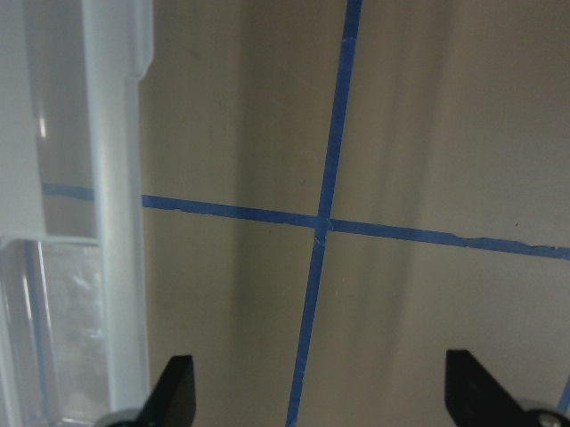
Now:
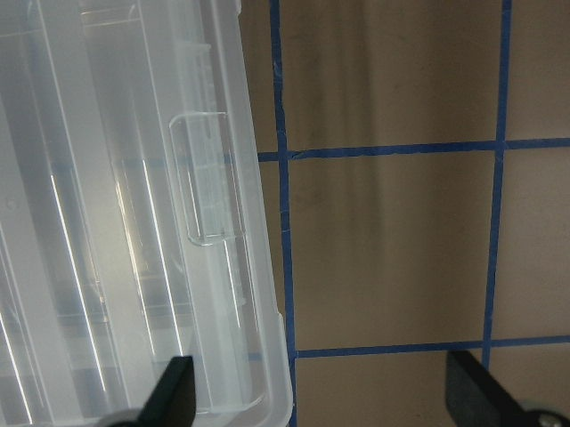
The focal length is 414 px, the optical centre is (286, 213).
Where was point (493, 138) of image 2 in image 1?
[315, 213]
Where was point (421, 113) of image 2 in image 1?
[216, 163]
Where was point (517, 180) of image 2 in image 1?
[342, 272]
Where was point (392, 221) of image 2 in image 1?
[171, 294]
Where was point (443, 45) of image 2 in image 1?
[251, 74]
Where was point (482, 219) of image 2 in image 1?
[290, 311]
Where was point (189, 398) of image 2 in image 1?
on the gripper
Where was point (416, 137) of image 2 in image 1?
[207, 193]
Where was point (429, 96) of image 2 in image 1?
[228, 142]
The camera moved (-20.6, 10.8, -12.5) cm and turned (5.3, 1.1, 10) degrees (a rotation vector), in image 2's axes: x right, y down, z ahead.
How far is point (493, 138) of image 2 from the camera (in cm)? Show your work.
In image 1: (315, 213)
Lens distortion: small
Corrected for the turn = (315, 213) rotated by (-5.3, -1.1, -10) degrees = (310, 247)
Shift in x = 310 - 493 = -183 px
Pixels from centre = 310 - 286 = 24 px
Depth = (focal length * move right - pixels from centre * move ahead) / shift = (414 * (-20.6) - 24 * (-12.5)) / (-183) = (-8528.4 - (-300)) / (-183) = -8228.4 / (-183) = 45.0 cm
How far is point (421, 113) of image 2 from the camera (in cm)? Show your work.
In image 1: (216, 163)
Lens distortion: small
Corrected for the turn = (216, 163) rotated by (-5.3, -1.1, -10) degrees = (204, 215)
Shift in x = 204 - 421 = -217 px
Pixels from centre = 204 - 286 = -82 px
Depth = (focal length * move right - pixels from centre * move ahead) / shift = (414 * (-20.6) - (-82) * (-12.5)) / (-217) = (-8528.4 - 1025) / (-217) = -9553.4 / (-217) = 44.0 cm
